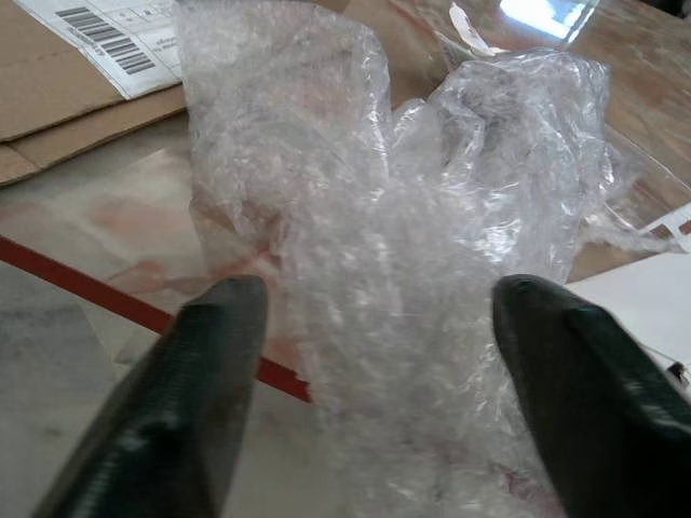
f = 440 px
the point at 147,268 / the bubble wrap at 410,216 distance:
9.0 cm
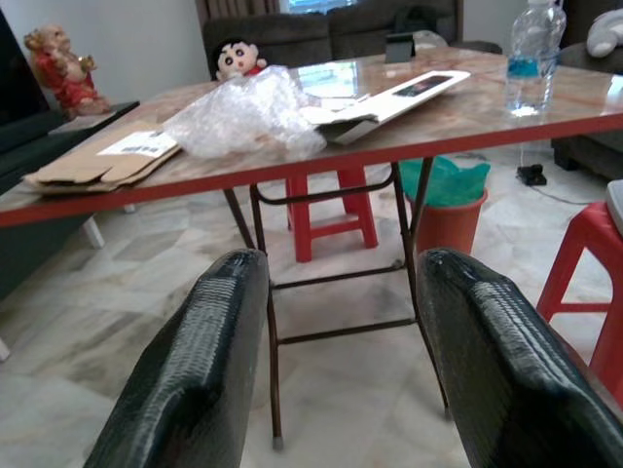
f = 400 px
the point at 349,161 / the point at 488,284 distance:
40.9 cm
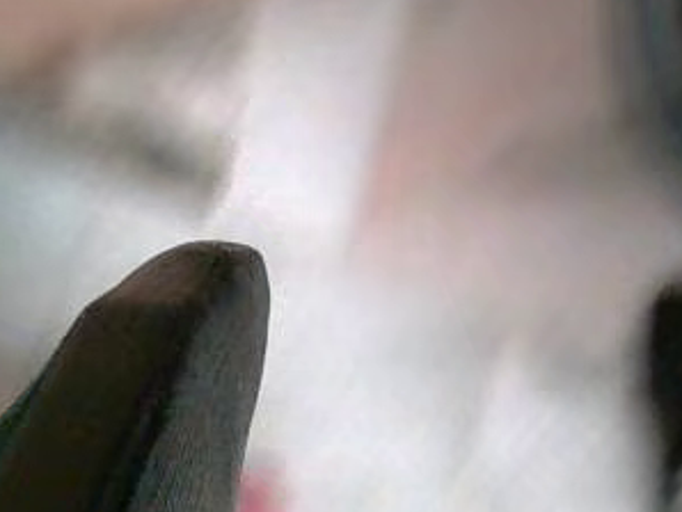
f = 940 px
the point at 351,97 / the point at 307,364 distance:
19.3 cm
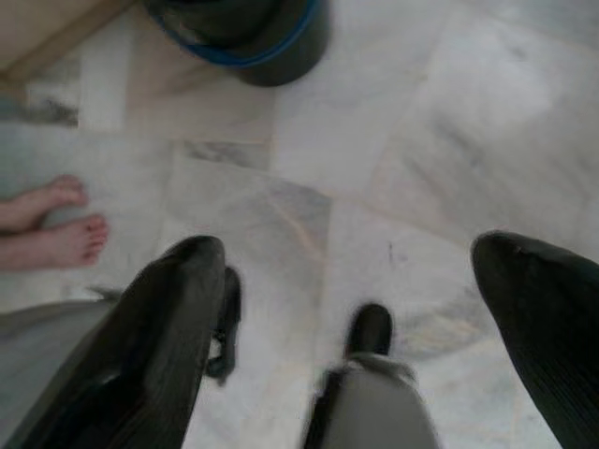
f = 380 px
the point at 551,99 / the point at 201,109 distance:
60.6 cm
